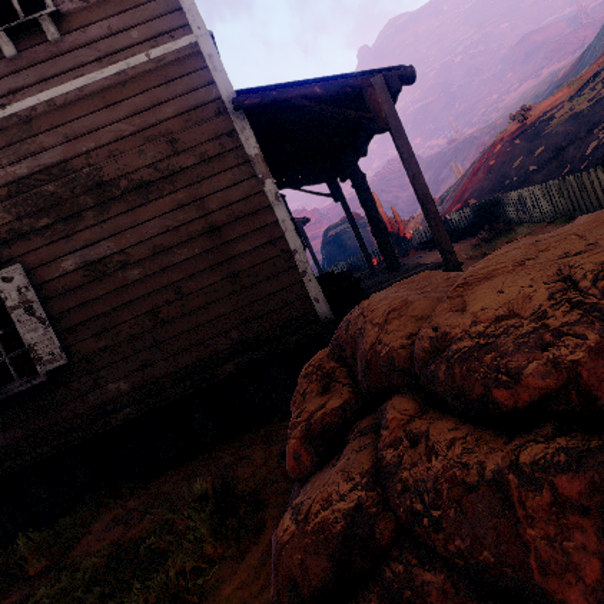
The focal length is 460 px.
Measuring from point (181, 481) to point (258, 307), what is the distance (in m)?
2.27

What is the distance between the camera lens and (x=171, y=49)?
5875 mm

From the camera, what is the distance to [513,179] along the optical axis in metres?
18.7

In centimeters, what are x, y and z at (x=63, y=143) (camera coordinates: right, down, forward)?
(-298, -200, 595)

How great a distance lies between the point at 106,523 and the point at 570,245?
546cm

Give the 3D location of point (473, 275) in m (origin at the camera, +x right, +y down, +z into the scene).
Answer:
(0.92, -0.14, 2.39)

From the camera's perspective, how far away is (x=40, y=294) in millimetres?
6067

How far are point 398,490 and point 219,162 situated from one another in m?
4.98

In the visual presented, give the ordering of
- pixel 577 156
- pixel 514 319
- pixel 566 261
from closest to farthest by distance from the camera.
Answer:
pixel 514 319 < pixel 566 261 < pixel 577 156

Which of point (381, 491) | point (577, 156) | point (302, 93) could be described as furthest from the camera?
point (577, 156)

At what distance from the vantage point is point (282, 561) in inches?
90.5

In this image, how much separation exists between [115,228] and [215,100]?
2084mm

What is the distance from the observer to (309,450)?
2.89 m

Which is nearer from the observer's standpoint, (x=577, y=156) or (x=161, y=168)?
(x=161, y=168)

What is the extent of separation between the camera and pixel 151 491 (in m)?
5.67

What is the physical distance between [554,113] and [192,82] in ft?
63.6

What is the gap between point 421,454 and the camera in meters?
2.03

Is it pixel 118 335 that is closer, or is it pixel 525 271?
pixel 525 271

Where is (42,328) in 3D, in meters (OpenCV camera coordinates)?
(-3.24, 0.32, 6.04)

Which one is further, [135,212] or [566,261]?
[135,212]

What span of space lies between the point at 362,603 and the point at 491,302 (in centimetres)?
152

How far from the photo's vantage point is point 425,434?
206cm

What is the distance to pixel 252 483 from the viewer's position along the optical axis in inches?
159
